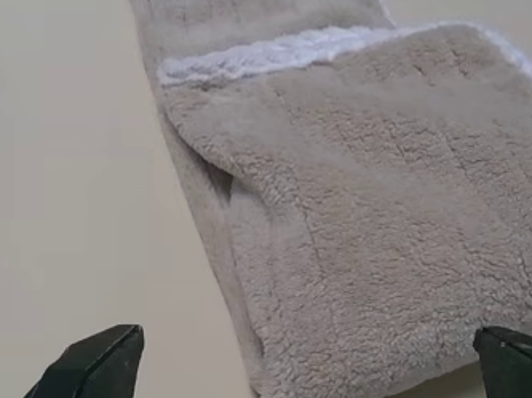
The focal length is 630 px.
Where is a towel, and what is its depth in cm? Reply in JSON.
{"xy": [400, 191], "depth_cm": 14.1}
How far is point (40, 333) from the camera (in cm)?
17.5
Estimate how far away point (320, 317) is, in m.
0.13
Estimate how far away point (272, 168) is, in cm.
14.5
